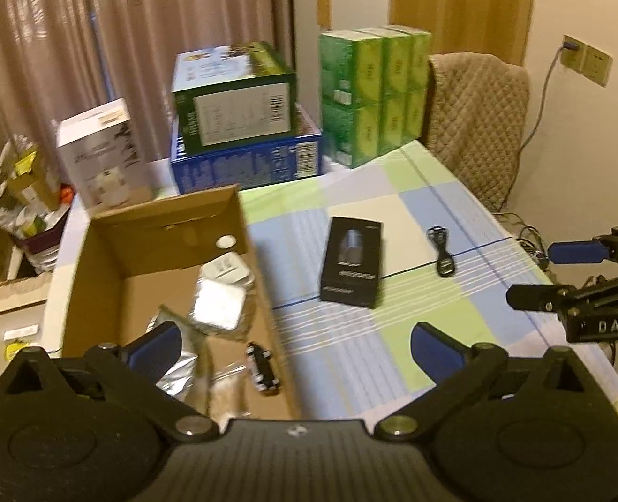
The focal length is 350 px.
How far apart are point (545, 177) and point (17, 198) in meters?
1.726

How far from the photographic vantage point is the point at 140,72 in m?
1.255

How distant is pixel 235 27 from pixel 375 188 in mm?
1114

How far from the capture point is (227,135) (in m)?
0.556

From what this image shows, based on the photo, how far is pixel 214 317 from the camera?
16.46 inches

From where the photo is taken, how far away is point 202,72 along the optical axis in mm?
531

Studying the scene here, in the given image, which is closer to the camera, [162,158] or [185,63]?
[185,63]

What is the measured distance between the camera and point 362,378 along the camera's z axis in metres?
0.393

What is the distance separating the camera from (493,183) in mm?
1012

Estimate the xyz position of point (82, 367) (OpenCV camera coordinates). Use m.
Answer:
(-0.062, 0.033, 0.077)

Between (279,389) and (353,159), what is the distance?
1.542 feet

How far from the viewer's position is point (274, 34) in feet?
4.248

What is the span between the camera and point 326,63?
22.53 inches

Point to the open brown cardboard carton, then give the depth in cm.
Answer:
[165, 294], 47.3 cm

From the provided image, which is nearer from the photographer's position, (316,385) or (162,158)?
(316,385)

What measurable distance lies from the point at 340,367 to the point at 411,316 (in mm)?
124

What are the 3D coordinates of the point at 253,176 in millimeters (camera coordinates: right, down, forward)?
(-101, -138, 627)

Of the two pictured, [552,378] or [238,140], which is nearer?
[552,378]
